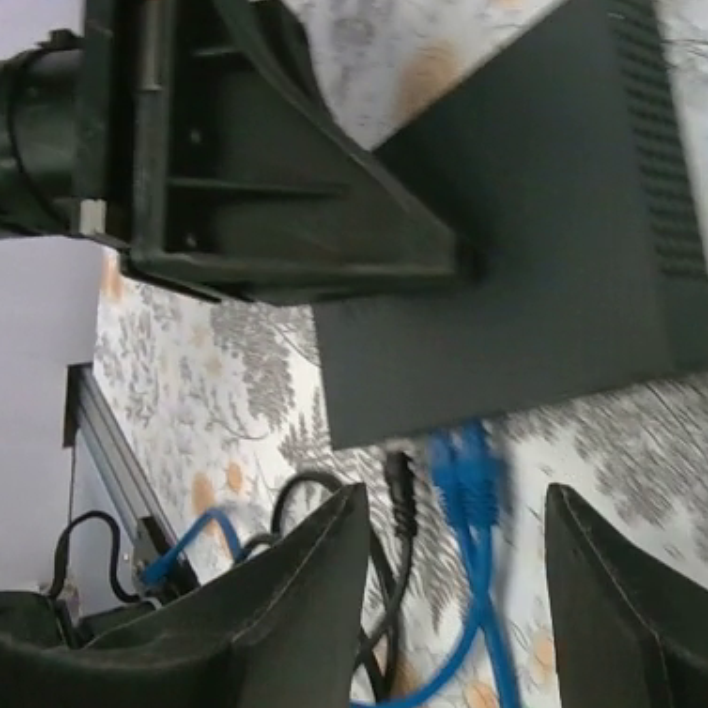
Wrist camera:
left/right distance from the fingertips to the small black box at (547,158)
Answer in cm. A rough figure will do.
2 cm to the right.

